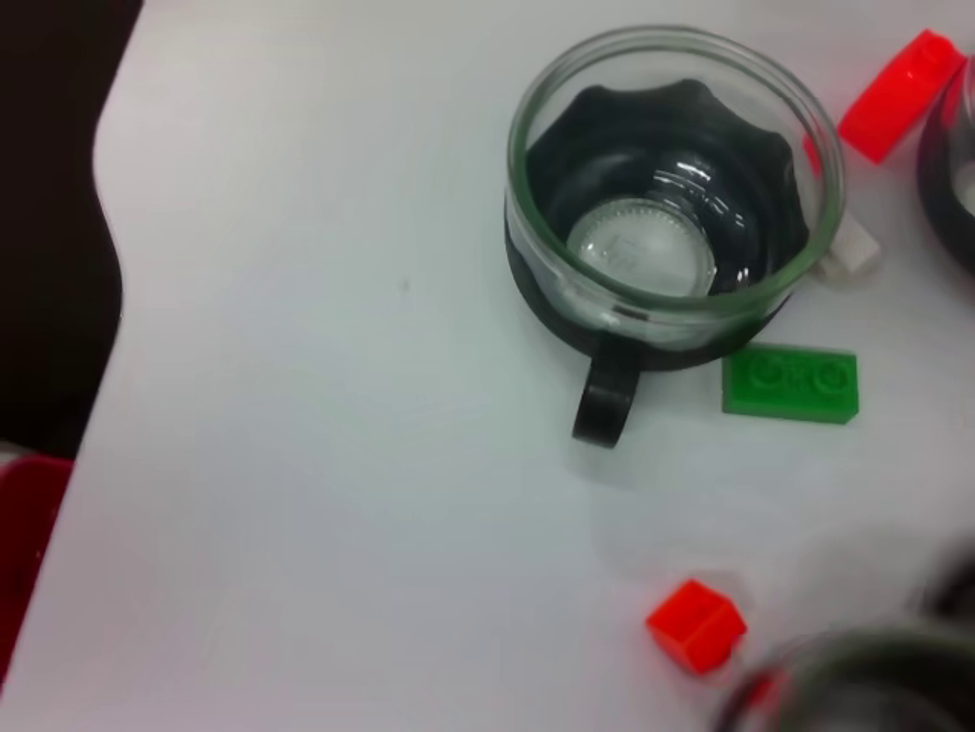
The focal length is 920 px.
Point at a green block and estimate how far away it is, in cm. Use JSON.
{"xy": [791, 383], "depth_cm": 24.0}
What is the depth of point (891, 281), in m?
0.260
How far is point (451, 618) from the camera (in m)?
0.224
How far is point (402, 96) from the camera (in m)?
0.278
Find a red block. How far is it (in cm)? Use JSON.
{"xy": [696, 622], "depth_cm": 21.5}
